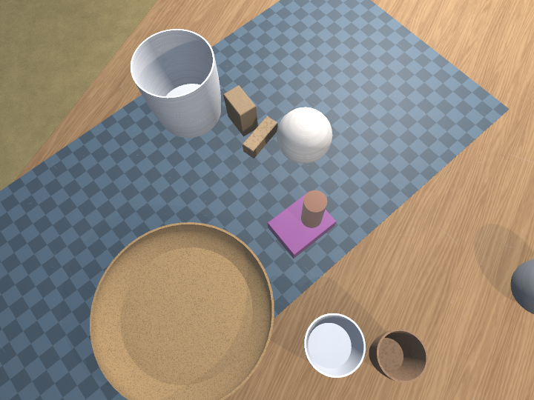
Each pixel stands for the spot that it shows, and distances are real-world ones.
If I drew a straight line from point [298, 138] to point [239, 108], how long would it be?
About 8.4 centimetres.
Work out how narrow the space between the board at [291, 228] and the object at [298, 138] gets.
About 3.5 centimetres.
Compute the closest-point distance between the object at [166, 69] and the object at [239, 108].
About 0.6 centimetres.
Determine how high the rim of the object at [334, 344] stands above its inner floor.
About 4.4 centimetres.
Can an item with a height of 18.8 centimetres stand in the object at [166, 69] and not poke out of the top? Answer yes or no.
No.
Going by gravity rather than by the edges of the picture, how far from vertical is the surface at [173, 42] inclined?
About 1°.
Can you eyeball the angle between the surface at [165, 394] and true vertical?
About 58°.
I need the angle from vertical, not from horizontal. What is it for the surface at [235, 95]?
About 90°.
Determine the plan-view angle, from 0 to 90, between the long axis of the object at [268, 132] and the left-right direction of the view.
About 53°.
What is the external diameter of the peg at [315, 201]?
About 2.4 centimetres.
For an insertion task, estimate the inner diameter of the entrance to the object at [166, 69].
About 9.0 centimetres.
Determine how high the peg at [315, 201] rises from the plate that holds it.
About 5.6 centimetres.
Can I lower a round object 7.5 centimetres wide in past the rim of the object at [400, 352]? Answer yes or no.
No.
